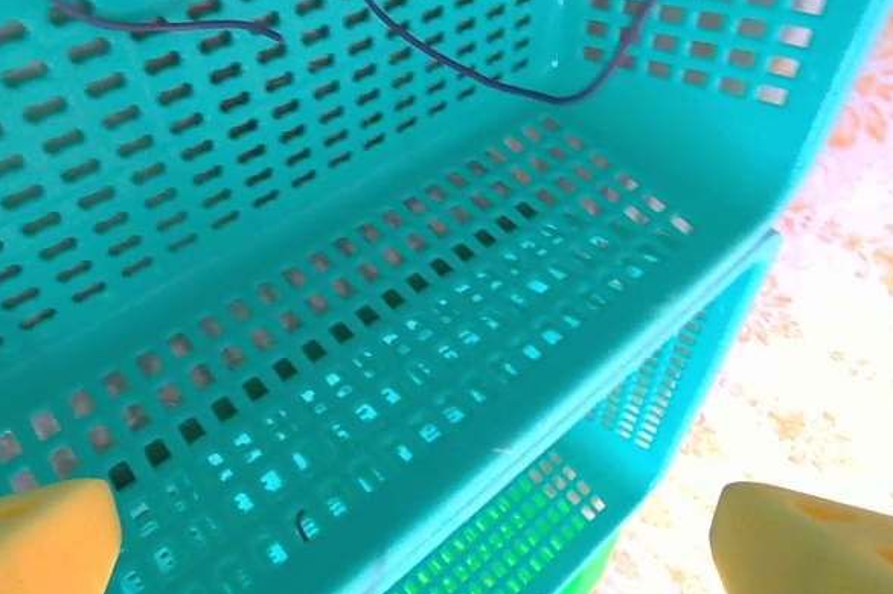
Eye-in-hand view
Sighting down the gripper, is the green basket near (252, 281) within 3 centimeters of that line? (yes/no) no
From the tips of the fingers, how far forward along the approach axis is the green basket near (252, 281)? Still 0.111 meters.
